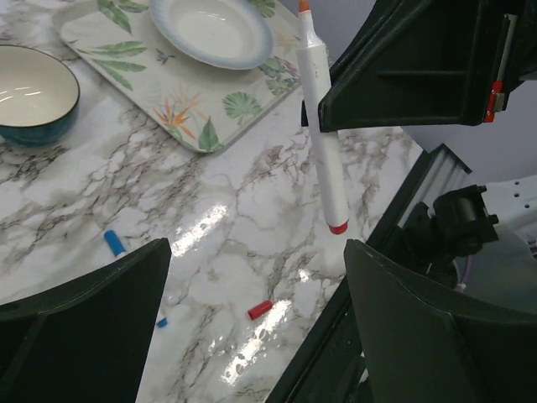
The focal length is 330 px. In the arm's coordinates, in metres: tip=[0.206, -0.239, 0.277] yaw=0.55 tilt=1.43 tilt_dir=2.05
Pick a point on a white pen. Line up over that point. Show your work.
White pen: at (312, 56)
Going straight down, the gripper lands at: (169, 335)
Error right in the picture ~ 0.001 m
Error up in the picture ~ 0.063 m
Picture right, in the arm's axes = (cos(yaw), sin(yaw)) = (cos(0.55), sin(0.55)) = (0.853, 0.523)
Picture up, in the arm's axes = (-sin(yaw), cos(yaw)) = (-0.523, 0.853)
Move = error right * picture right + error up * picture up = 0.001 * (0.853, 0.523) + 0.063 * (-0.523, 0.853) = (-0.032, 0.054) m
Goal = tip + move = (0.206, -0.239) + (-0.032, 0.054) = (0.174, -0.185) m
Length of the move = sqrt((-0.032)**2 + 0.054**2) = 0.063 m
Already lined up (within 0.02 m)? 0.063 >= 0.02, so no
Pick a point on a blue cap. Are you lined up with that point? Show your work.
Blue cap: at (111, 237)
Going straight down, the gripper lands at: (169, 335)
Error right in the picture ~ -0.081 m
Error up in the picture ~ 0.098 m
Picture right, in the arm's axes = (cos(yaw), sin(yaw)) = (cos(0.55), sin(0.55)) = (0.853, 0.523)
Picture up, in the arm's axes = (-sin(yaw), cos(yaw)) = (-0.523, 0.853)
Move = error right * picture right + error up * picture up = -0.081 * (0.853, 0.523) + 0.098 * (-0.523, 0.853) = (-0.120, 0.041) m
Goal = tip + move = (0.206, -0.239) + (-0.120, 0.041) = (0.086, -0.198) m
Length of the move = sqrt((-0.120)**2 + 0.041**2) = 0.127 m
Lined up (within 0.02 m)? 0.127 >= 0.02, so no
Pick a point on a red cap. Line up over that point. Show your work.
Red cap: at (258, 311)
Going straight down, the gripper lands at: (169, 335)
Error right in the picture ~ 0.099 m
Error up in the picture ~ 0.033 m
Picture right, in the arm's axes = (cos(yaw), sin(yaw)) = (cos(0.55), sin(0.55)) = (0.853, 0.523)
Picture up, in the arm's axes = (-sin(yaw), cos(yaw)) = (-0.523, 0.853)
Move = error right * picture right + error up * picture up = 0.099 * (0.853, 0.523) + 0.033 * (-0.523, 0.853) = (0.067, 0.080) m
Goal = tip + move = (0.206, -0.239) + (0.067, 0.080) = (0.273, -0.159) m
Length of the move = sqrt(0.067**2 + 0.080**2) = 0.104 m
Already lined up (within 0.02 m)? 0.104 >= 0.02, so no
